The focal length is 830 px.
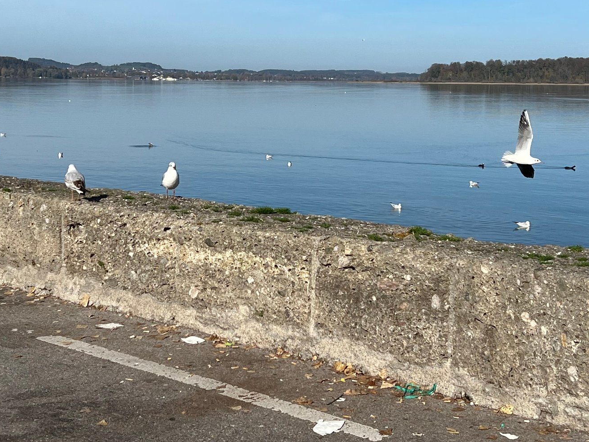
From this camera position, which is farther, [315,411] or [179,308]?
[179,308]

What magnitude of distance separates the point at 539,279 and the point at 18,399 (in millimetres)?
2914

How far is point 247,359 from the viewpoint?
541cm

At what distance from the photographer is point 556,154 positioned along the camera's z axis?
40.3 meters

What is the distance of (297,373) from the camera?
5.18 m

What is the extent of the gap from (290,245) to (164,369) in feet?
3.70

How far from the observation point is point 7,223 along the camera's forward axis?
22.8 feet

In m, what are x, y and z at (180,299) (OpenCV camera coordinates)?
(-0.82, 0.57, 5.99)

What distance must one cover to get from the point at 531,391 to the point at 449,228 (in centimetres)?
1637

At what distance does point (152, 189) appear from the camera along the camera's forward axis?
2630 centimetres

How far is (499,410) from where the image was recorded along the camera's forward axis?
4.67 meters

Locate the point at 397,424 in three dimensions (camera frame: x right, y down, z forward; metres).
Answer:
(0.54, 1.07, 4.45)

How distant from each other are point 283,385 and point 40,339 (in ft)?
5.97

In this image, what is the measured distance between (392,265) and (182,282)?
1.70 metres

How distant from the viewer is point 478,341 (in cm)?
474

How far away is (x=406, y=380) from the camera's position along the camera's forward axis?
5.00 m

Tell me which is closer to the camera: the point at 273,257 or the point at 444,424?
the point at 444,424

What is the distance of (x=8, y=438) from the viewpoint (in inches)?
161

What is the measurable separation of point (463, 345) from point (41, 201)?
145 inches

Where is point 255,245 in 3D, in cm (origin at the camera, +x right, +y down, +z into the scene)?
(-26, 16, 557)

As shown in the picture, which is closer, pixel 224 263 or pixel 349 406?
pixel 349 406
